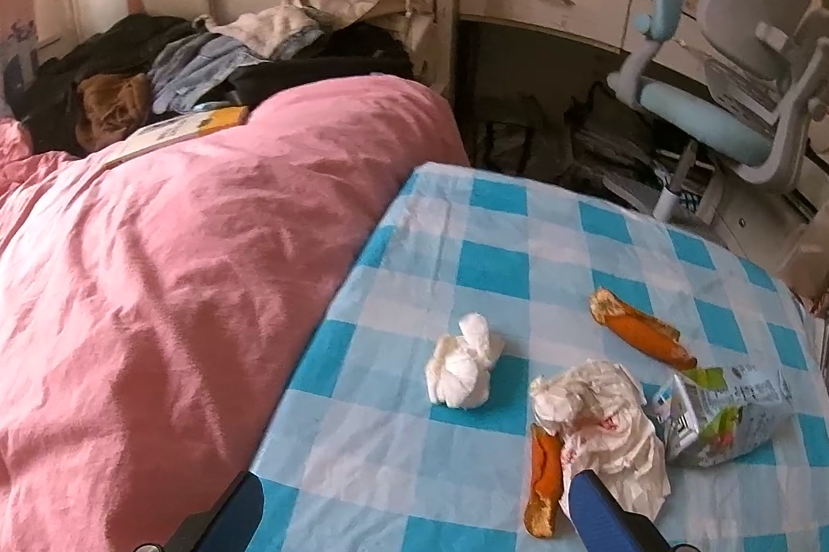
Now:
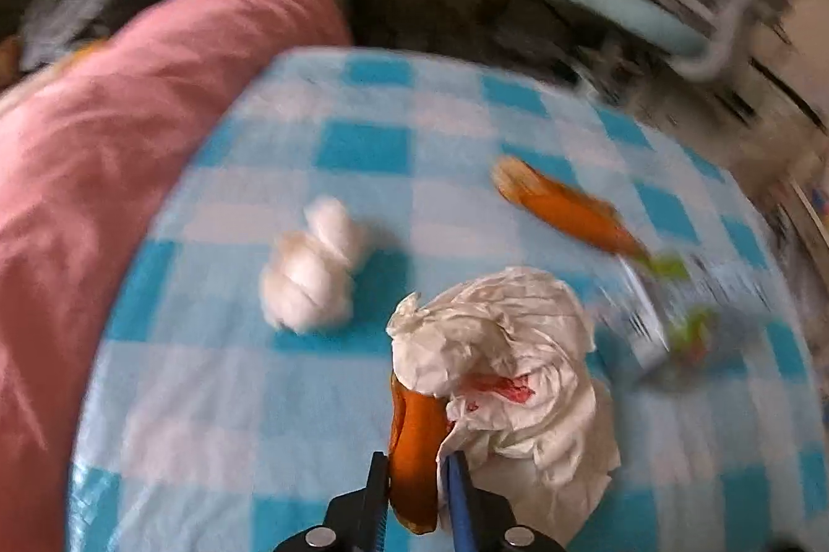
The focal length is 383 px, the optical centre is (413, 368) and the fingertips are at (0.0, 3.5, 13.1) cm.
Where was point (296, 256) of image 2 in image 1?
[453, 354]
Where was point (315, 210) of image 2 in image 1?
[464, 320]
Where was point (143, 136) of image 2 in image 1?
[313, 225]
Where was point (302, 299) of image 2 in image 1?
[459, 386]
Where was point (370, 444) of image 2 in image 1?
[497, 490]
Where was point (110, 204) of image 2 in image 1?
[291, 279]
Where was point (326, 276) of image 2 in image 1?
[475, 371]
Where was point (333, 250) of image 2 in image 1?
[477, 352]
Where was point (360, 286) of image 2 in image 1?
[492, 378]
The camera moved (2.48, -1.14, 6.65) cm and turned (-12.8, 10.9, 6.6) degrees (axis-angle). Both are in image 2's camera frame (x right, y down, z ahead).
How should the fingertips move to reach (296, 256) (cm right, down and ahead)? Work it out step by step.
In image 1: (453, 354)
Lens distortion: too large to triangulate
Estimated depth ≈ 14.3 cm
Right of the camera ≈ -4.7 cm
Down from the camera ≈ -4.5 cm
From the fingertips = (right, down, depth) − fingertips = (-4.7, -4.5, 14.3) − (0.0, 3.5, 13.1) = (-4.7, -8.0, 1.2) cm
Between the fingers? no
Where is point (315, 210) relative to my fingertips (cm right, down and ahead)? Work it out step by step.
In image 1: (464, 320)
Lens distortion: too large to triangulate
Estimated depth ≈ 15.5 cm
Right of the camera ≈ -4.3 cm
Down from the camera ≈ -7.0 cm
From the fingertips = (right, down, depth) − fingertips = (-4.3, -7.0, 15.5) − (0.0, 3.5, 13.1) = (-4.3, -10.5, 2.4) cm
Between the fingers? no
